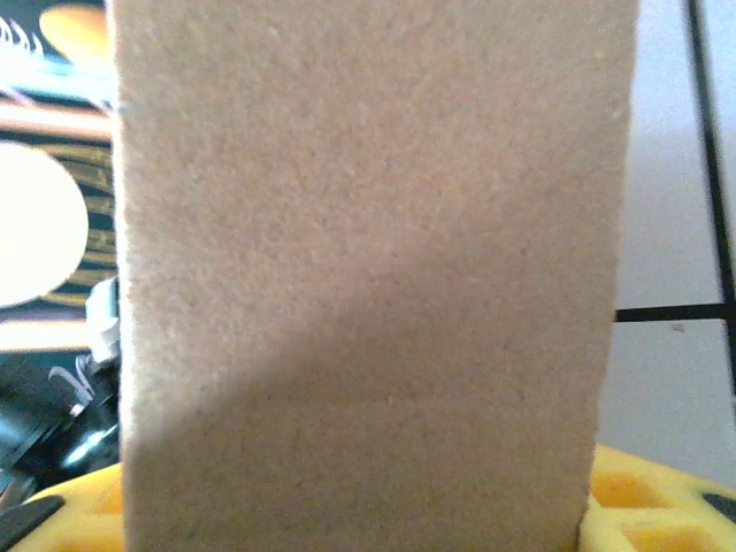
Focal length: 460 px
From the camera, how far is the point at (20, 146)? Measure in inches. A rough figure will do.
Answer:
~28 in
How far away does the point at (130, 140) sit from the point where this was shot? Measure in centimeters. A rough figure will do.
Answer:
~5 cm
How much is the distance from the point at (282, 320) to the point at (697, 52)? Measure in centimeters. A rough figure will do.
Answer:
~13 cm
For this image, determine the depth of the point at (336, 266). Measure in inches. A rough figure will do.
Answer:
~2 in
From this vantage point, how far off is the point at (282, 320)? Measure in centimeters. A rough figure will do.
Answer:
~6 cm
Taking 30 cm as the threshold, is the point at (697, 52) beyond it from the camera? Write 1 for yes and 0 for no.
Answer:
0
